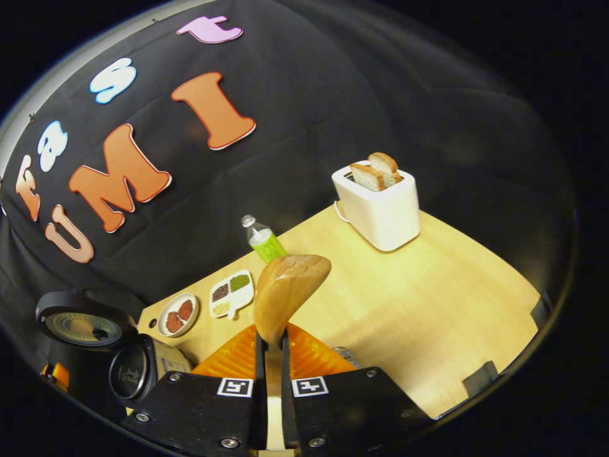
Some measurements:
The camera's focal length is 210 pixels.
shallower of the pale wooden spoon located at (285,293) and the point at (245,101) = pale wooden spoon located at (285,293)
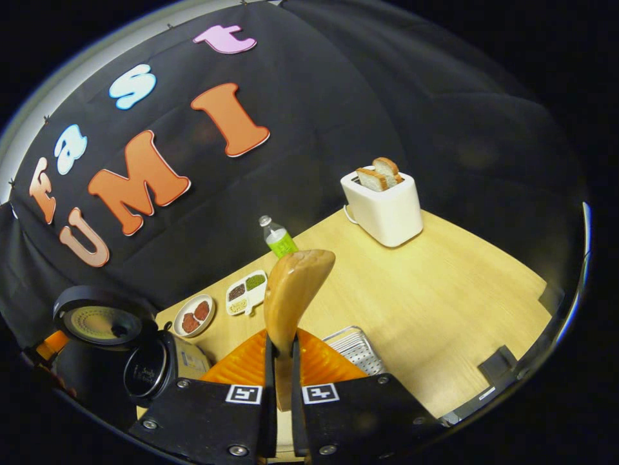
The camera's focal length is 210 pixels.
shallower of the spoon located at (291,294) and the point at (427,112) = spoon located at (291,294)
